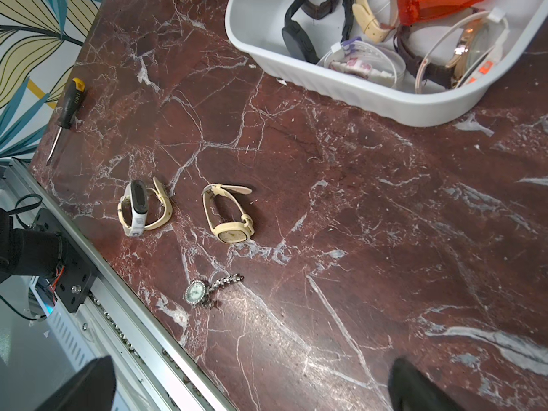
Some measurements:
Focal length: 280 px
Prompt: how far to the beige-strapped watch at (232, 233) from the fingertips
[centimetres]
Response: That's about 19.4 centimetres.

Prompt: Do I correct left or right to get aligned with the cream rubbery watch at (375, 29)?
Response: Right for the cream rubbery watch at (375, 29).

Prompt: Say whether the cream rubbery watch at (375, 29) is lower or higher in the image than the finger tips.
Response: In the image, the cream rubbery watch at (375, 29) appears higher than the finger tips.

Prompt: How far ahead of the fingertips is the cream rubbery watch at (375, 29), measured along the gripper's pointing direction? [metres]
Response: Close to 0.233 metres.

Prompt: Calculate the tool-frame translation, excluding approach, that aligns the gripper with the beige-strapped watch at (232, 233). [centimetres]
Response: Move 1.6 centimetres left and 5.9 centimetres down.

